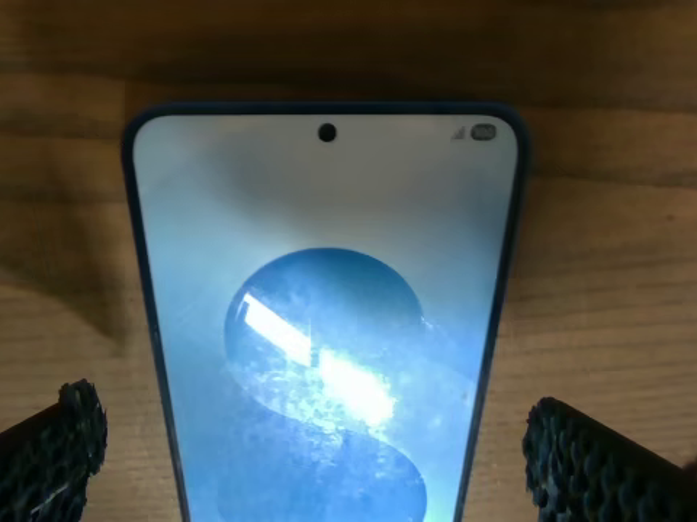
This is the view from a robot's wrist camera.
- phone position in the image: (325, 290)
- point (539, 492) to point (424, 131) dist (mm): 77
